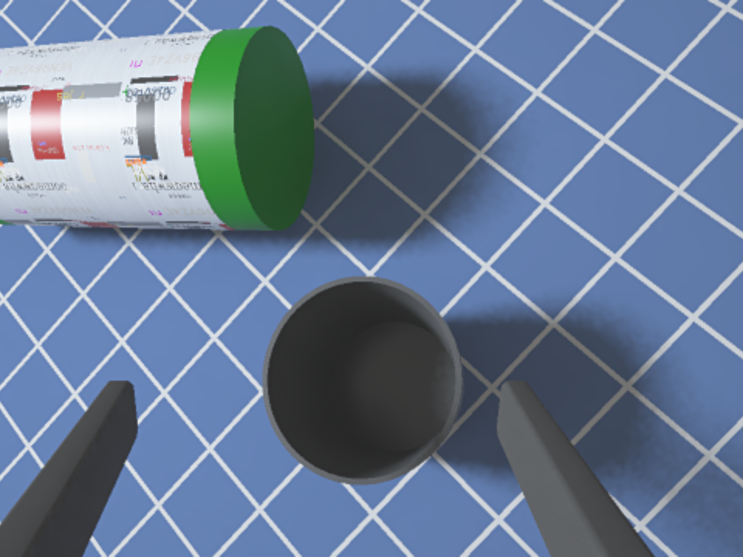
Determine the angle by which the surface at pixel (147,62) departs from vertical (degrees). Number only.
72
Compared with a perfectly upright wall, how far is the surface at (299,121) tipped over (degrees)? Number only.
0
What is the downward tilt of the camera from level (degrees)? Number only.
71
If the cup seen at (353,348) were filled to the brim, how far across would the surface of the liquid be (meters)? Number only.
0.055
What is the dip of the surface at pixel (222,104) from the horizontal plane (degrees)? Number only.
10
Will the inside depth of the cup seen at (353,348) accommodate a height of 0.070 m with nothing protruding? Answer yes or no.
no
